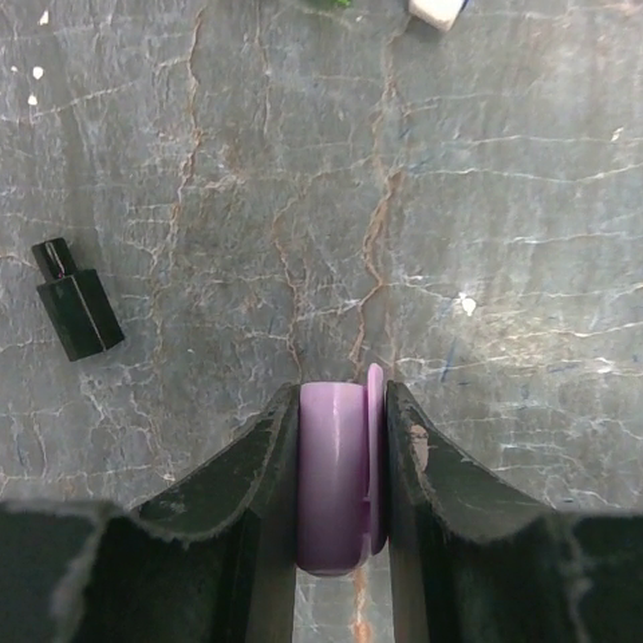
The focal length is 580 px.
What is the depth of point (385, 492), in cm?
12.3
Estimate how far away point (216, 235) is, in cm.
16.2
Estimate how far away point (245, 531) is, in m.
0.07
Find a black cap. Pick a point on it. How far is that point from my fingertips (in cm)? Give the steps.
Where the fingertips would meet: pixel (344, 395), depth ≈ 14.9 cm
Black cap: pixel (73, 294), depth ≈ 16.0 cm
Ahead = object depth - fingertip depth = 16.0 - 14.9 = 1.1 cm
Right of the fingertips ≈ -7.5 cm
Down from the fingertips ≈ -2.7 cm
Total distance = √(ahead² + right² + down²) = √(1.1² + (-7.5)² + (-2.7)²) = 8.0 cm
